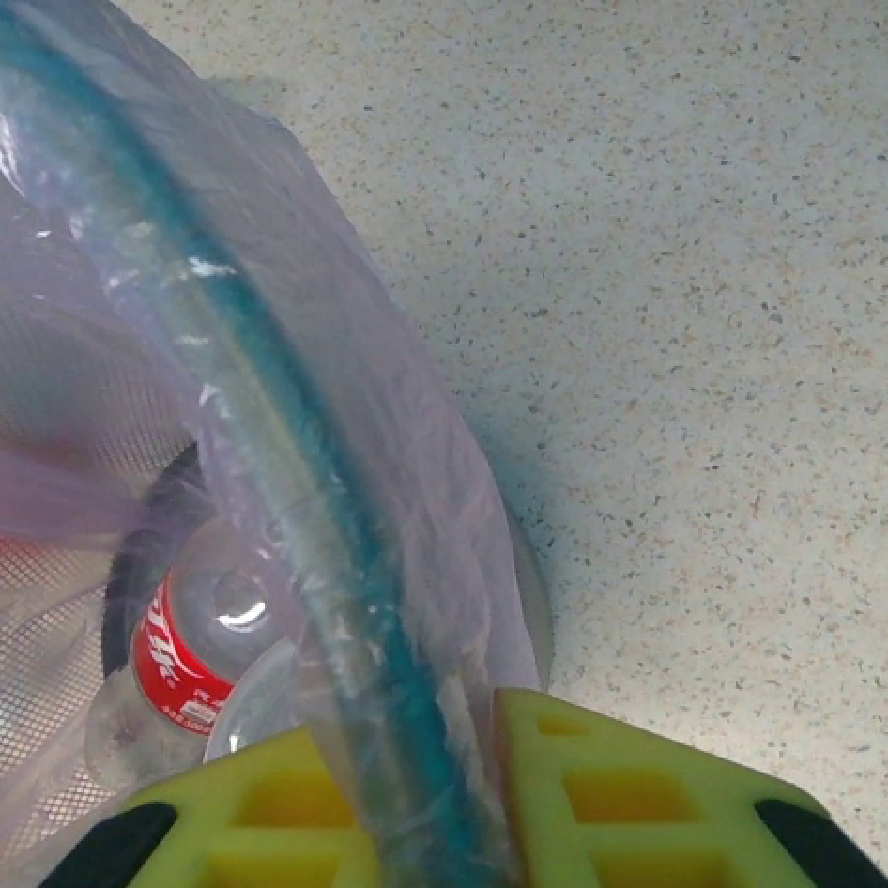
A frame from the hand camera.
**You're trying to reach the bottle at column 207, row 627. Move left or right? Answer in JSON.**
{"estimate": "left"}

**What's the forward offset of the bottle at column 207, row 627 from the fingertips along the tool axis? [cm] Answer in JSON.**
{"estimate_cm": 10.2}

